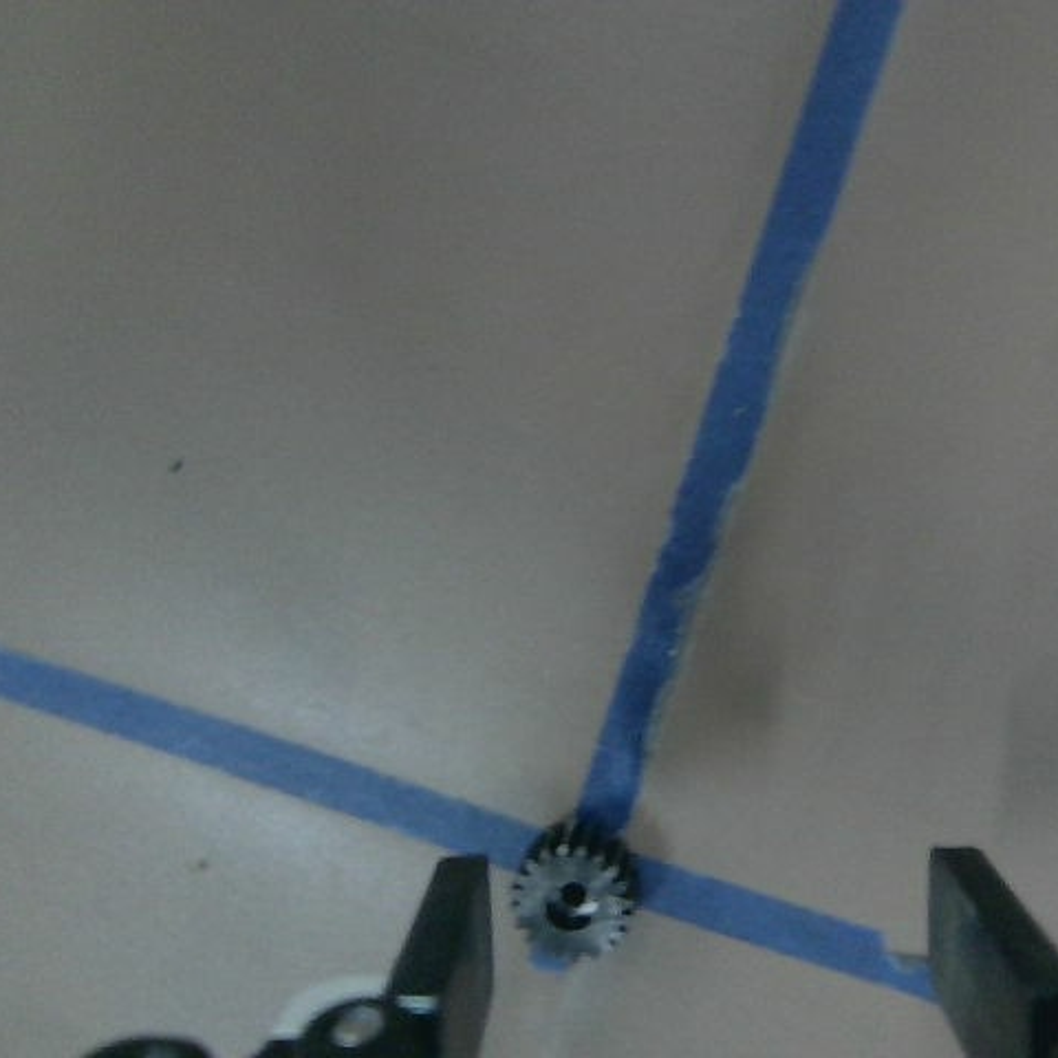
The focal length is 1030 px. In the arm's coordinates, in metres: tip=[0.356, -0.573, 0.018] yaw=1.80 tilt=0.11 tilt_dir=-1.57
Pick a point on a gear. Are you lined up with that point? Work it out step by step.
Gear: at (574, 887)
Where the gripper would land: (711, 837)
Offset right in the image ~ -0.025 m
Offset up in the image ~ -0.009 m
Image right, in the arm's axes = (cos(yaw), sin(yaw)) = (cos(1.80), sin(1.80)) = (-0.227, 0.974)
Image up, in the arm's axes = (-sin(yaw), cos(yaw)) = (-0.974, -0.227)
Move = offset right * image right + offset up * image up = -0.025 * (-0.227, 0.974) + (-0.009) * (-0.974, -0.227) = (0.014, -0.022) m
Target = tip + move = (0.356, -0.573) + (0.014, -0.022) = (0.370, -0.595) m
Length of the move = sqrt(0.014**2 + (-0.022)**2) = 0.026 m
Lined up (within 0.02 m)? 0.026 >= 0.02, so no
